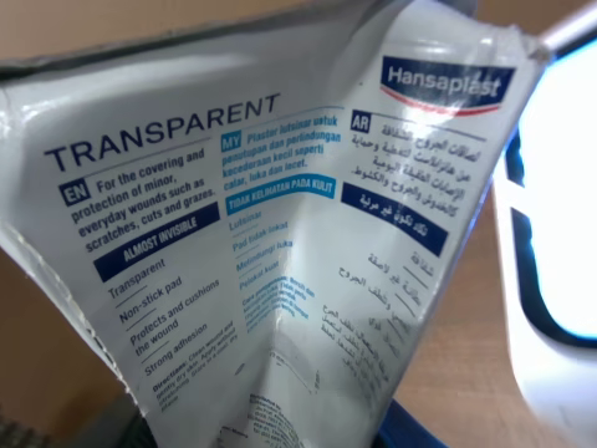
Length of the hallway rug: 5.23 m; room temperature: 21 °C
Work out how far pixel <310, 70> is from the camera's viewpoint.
roughly 0.063 meters
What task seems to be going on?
Picking up or holding a packet
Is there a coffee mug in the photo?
No, there is no coffee mug in view.
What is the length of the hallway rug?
5.23 m
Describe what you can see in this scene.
A crumpled white packet with printed text in several languages fills most of the view, close to the camera. Behind it is a blurry brown surface, with a bright, white-edged object on the right. Some dark shapes show along the bottom edge.
